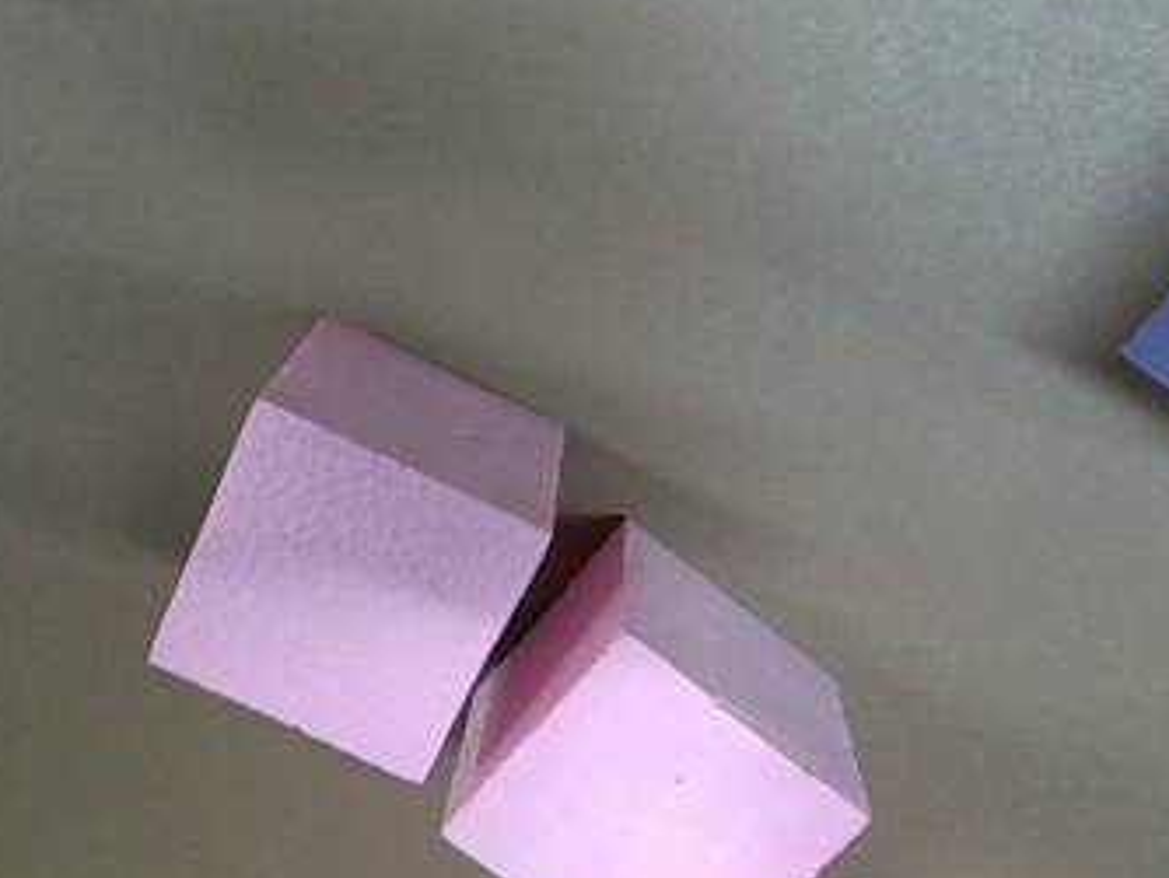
> How much jaw opening does the pink foam cube at pixel x=376, y=536 require (centimetres)?
5.8
> dist the pink foam cube at pixel x=376, y=536 to the pink block at pixel x=656, y=767 (centimetres)?
7.0
